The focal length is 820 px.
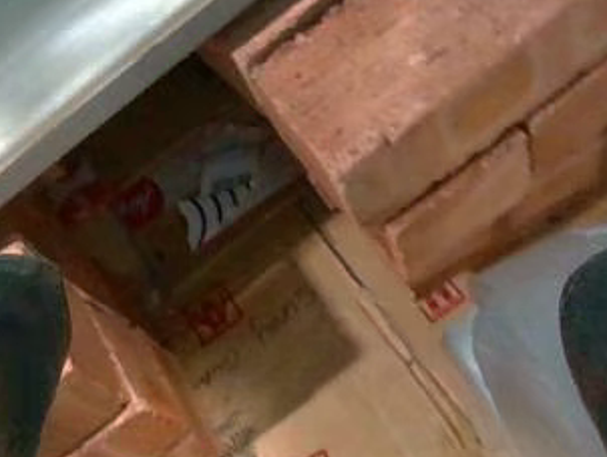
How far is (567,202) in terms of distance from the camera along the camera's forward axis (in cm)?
53.2

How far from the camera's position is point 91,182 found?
2.232 ft

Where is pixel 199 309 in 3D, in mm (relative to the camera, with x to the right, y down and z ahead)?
(-77, 59, 600)

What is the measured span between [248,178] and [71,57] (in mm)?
239

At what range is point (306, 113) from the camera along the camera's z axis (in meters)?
0.41

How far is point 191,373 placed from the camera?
578 mm

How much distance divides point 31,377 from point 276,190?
0.54 m

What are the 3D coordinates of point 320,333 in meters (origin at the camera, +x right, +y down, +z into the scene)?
(0.011, 0.072, 0.563)

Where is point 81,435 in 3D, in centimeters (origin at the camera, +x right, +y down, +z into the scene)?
(-12.1, 11.3, 43.7)

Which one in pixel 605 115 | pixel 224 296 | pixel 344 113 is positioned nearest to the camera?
pixel 344 113

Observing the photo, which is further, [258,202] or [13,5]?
[258,202]

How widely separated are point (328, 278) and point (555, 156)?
179 millimetres

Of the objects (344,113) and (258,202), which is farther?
(258,202)

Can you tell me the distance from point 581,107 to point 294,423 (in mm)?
266

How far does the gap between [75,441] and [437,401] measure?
22.4 centimetres

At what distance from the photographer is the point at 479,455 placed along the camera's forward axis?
0.50m

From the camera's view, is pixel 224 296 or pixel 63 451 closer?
pixel 63 451

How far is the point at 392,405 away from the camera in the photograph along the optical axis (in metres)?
0.53

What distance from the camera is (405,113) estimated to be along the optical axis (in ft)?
1.29

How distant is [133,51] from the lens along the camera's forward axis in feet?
1.34

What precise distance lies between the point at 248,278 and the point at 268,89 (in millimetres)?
207

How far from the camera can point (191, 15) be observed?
0.41 metres

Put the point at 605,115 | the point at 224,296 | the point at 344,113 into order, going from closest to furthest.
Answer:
the point at 344,113, the point at 605,115, the point at 224,296
